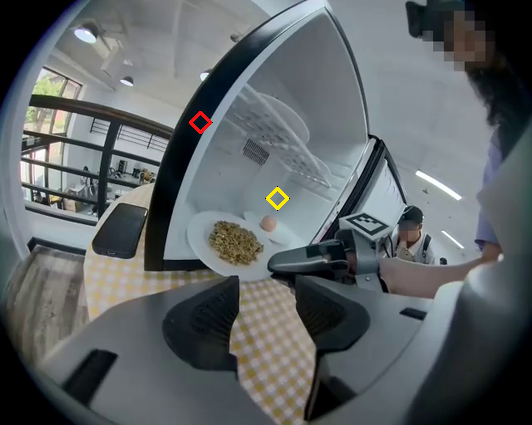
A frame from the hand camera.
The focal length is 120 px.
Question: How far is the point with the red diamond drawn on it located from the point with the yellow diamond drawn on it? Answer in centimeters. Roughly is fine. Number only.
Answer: 42

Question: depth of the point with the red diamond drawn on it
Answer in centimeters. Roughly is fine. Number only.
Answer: 8

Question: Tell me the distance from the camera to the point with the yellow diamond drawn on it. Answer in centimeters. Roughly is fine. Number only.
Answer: 49

